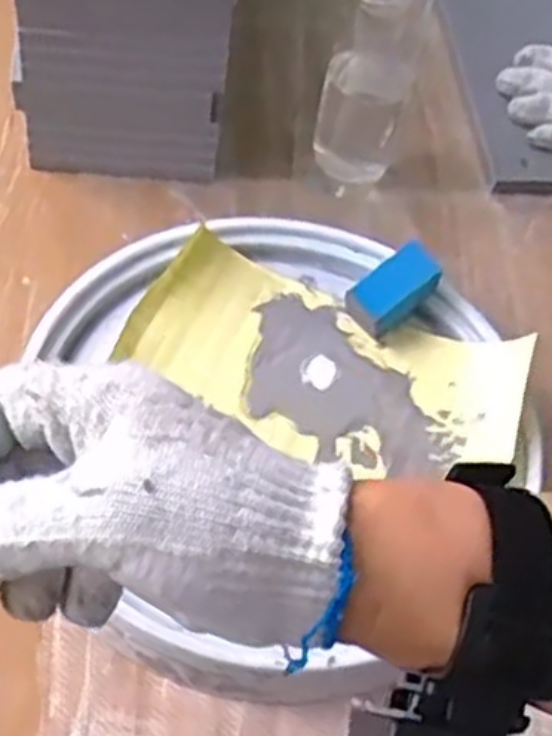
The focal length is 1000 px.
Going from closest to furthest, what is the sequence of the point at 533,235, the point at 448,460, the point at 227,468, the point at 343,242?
the point at 227,468 < the point at 448,460 < the point at 343,242 < the point at 533,235

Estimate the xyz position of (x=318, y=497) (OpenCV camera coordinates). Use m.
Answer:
(0.012, 0.039, 0.292)

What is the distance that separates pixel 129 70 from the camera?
0.646m

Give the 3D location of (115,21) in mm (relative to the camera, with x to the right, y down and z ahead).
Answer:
(-98, -208, 617)

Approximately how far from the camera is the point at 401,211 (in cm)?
72.0

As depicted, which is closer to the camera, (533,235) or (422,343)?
(422,343)

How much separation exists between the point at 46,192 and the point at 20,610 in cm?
43.9

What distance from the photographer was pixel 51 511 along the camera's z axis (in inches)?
10.80

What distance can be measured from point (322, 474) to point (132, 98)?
43.4 centimetres

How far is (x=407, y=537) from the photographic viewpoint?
0.295 meters

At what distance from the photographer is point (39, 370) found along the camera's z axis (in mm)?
315

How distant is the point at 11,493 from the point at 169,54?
423 millimetres

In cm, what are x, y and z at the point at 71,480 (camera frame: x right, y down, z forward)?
(-5.8, 3.2, 27.9)

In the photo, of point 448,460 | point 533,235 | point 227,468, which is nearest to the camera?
point 227,468

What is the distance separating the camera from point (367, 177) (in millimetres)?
748

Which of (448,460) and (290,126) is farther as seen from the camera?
(290,126)

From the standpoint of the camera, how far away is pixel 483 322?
0.625 m

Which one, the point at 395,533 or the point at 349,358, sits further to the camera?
the point at 349,358

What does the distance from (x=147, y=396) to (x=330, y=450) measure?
28.1 cm

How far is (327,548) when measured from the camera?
28.4 centimetres

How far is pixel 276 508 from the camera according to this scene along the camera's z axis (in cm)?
28.5

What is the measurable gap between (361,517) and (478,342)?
13.43 inches

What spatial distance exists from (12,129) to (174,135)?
119 millimetres
